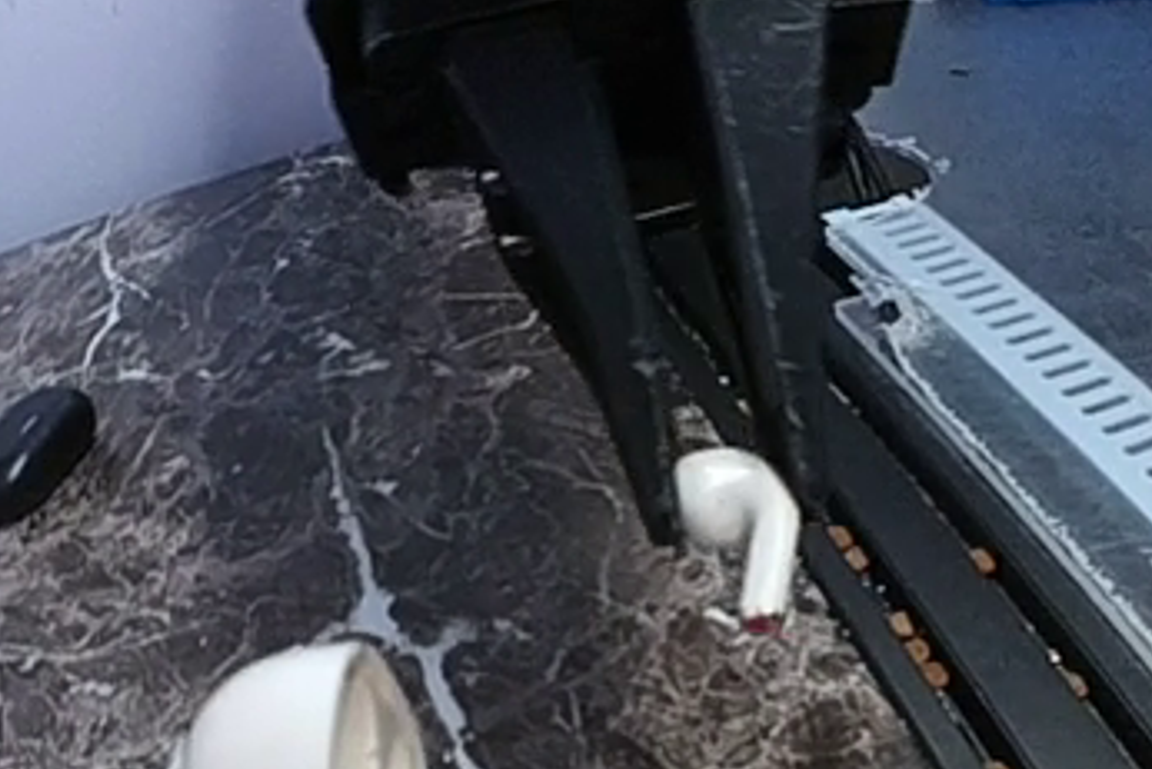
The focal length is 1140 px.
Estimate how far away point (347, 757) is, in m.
0.074
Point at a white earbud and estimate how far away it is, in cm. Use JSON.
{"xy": [737, 504], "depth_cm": 16.1}
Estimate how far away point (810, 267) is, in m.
0.158
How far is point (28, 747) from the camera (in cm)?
29.1
